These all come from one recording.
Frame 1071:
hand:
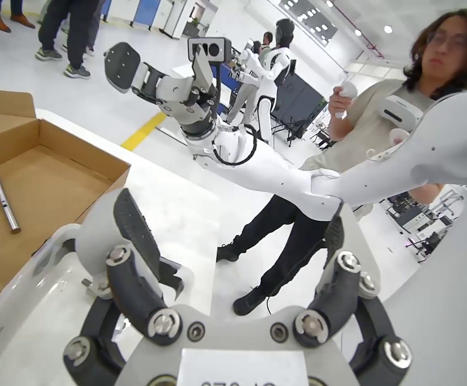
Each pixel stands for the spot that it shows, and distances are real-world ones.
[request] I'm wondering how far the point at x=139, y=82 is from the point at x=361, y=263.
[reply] approx. 0.32 meters
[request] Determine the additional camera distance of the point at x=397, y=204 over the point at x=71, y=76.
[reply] approx. 2.83 meters
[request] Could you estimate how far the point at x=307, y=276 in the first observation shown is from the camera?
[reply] approx. 1.75 meters
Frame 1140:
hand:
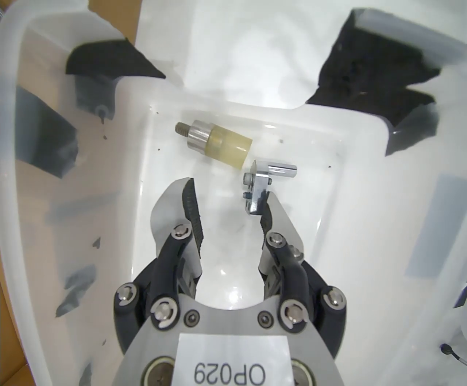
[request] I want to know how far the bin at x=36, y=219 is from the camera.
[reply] approx. 0.08 meters
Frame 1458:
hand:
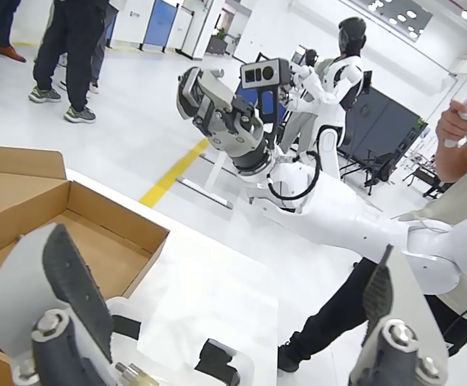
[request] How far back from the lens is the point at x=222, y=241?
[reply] approx. 1.93 meters
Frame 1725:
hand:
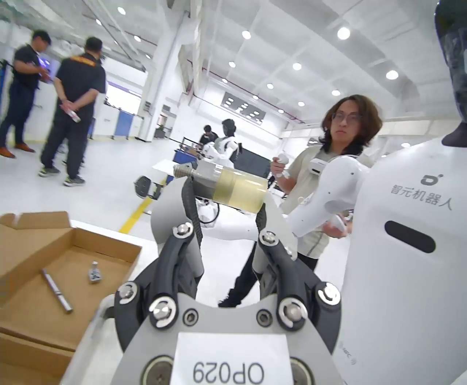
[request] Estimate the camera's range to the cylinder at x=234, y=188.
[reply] approx. 0.12 meters
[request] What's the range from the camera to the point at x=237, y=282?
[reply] approx. 1.24 meters
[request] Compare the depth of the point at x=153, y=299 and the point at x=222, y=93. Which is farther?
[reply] the point at x=222, y=93
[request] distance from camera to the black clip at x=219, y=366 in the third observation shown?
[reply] approx. 0.36 meters
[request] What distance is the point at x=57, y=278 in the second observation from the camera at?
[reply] approx. 0.10 meters
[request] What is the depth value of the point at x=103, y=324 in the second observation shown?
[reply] approx. 0.15 meters
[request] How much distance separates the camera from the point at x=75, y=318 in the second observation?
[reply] approx. 0.12 meters
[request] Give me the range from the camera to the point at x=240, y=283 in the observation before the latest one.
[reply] approx. 0.63 meters
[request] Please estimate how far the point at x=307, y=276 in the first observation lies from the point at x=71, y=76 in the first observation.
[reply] approx. 2.95 meters
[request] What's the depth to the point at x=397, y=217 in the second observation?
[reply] approx. 0.15 meters
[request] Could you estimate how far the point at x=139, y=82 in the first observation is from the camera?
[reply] approx. 0.27 meters
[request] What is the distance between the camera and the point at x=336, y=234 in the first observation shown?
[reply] approx. 0.10 meters
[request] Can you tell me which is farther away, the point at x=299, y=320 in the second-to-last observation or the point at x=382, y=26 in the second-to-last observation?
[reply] the point at x=382, y=26 in the second-to-last observation
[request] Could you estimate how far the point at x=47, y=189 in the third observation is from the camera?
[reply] approx. 0.51 meters
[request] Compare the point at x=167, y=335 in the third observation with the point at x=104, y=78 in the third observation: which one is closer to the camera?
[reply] the point at x=167, y=335 in the third observation
